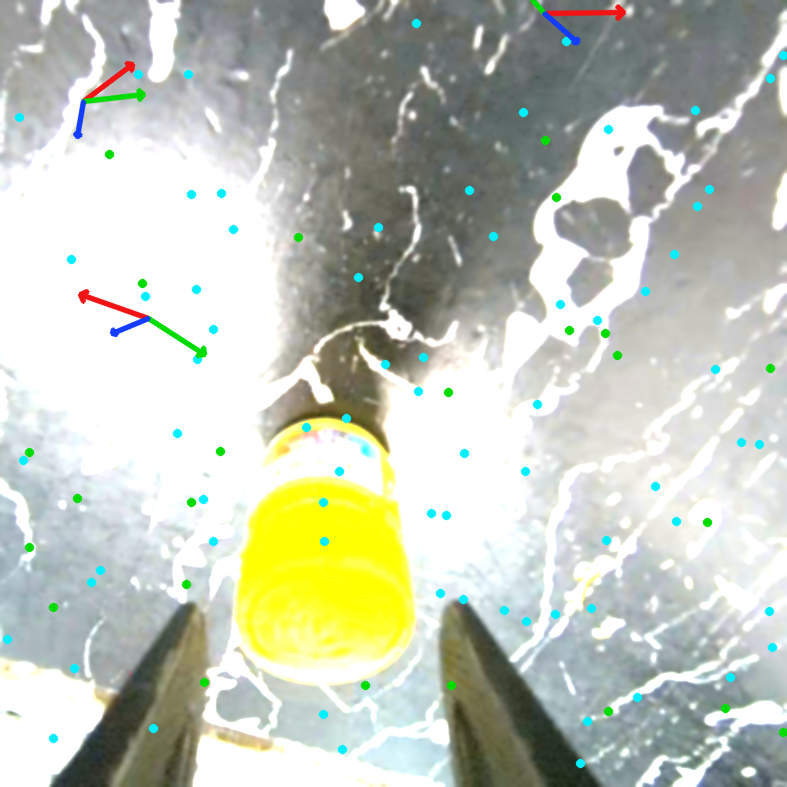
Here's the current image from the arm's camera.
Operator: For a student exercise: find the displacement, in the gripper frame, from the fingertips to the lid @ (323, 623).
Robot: 1 mm to the left, 5 mm up, 3 mm back
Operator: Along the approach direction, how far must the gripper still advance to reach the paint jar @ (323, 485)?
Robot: ~16 mm
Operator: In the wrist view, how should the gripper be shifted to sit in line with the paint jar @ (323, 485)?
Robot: 1 mm to the left, 18 mm up
